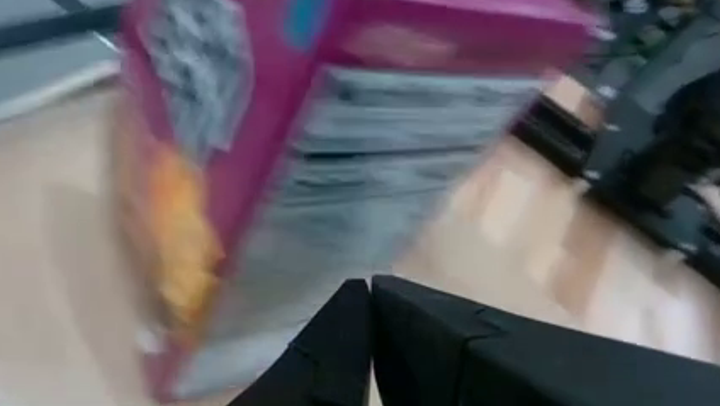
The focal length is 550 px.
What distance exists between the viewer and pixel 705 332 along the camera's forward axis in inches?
20.76

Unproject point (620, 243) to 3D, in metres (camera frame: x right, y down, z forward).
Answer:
(0.253, 0.040, 0.558)

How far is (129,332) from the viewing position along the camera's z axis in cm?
13.8

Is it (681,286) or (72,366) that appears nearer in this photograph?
(72,366)

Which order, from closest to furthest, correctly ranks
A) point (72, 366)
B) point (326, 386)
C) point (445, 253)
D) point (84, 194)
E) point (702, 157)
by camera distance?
point (326, 386) → point (72, 366) → point (84, 194) → point (445, 253) → point (702, 157)

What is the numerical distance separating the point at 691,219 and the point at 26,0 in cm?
172.8

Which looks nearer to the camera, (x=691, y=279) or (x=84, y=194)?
(x=84, y=194)

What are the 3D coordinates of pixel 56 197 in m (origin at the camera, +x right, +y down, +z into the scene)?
(-0.088, -0.001, 0.153)

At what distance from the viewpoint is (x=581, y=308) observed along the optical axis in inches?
18.62

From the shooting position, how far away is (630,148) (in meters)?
0.595

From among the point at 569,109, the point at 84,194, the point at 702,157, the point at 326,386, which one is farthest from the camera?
the point at 569,109

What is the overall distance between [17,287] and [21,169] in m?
0.041

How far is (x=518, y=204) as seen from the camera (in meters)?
0.529

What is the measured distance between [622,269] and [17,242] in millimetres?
521

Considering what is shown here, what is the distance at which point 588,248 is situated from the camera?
0.530m

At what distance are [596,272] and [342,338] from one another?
49.0cm

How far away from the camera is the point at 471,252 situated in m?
0.228

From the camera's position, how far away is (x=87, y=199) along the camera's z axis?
0.515 ft

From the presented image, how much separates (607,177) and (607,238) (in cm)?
6.3

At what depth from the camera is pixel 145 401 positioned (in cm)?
13.0

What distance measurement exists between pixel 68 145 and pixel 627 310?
1.570 feet

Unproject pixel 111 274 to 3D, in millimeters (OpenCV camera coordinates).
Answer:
(-68, 20, 145)
